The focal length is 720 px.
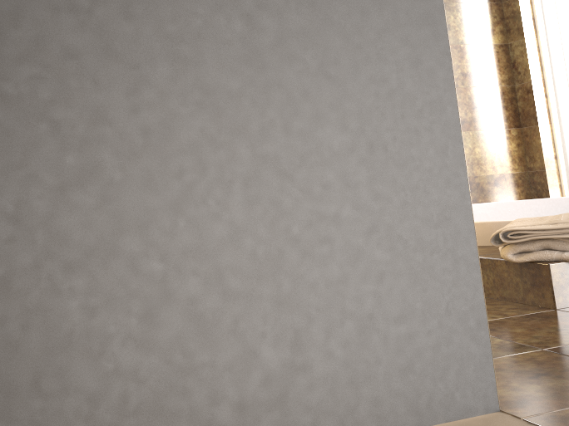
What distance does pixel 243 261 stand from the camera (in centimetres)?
114

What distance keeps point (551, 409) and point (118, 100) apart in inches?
34.0

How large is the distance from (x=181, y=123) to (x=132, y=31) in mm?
162

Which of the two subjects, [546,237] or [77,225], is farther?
[546,237]

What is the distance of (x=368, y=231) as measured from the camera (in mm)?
1223

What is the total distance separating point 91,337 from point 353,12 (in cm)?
67

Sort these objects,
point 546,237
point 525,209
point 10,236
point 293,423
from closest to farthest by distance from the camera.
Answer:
1. point 10,236
2. point 293,423
3. point 546,237
4. point 525,209

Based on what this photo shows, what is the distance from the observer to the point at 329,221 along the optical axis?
47.2 inches

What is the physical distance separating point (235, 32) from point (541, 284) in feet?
4.55

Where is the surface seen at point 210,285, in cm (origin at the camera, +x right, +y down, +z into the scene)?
(-11, 11, 112)

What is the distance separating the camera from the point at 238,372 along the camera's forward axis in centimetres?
114

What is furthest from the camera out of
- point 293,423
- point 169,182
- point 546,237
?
point 546,237

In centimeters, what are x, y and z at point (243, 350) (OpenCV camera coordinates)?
(-6, 20, 114)

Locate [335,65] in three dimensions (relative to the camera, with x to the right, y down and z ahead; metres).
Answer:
(0.09, -0.25, 1.20)

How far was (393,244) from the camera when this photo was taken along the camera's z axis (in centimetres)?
124

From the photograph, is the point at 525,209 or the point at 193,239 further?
the point at 525,209

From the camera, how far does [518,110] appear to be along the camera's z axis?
6066mm

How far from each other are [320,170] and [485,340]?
1.33 ft

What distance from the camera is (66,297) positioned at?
105cm

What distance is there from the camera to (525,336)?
1.83m

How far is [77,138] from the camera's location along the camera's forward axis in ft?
3.43

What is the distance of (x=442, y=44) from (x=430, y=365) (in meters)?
0.54

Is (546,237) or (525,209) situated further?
(525,209)
